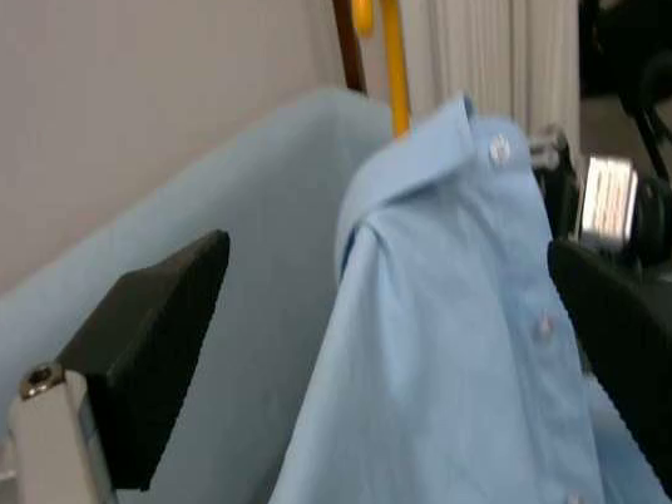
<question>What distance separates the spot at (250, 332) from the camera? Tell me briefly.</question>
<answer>Roughly 646mm.</answer>
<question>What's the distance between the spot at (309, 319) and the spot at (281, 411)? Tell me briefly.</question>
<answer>About 130mm apart.</answer>
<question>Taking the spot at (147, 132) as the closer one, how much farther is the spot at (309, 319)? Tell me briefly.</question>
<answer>116mm more distance.</answer>
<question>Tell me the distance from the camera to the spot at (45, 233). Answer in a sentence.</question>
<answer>It's 542mm away.</answer>
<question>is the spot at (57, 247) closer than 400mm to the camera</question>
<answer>nope</answer>
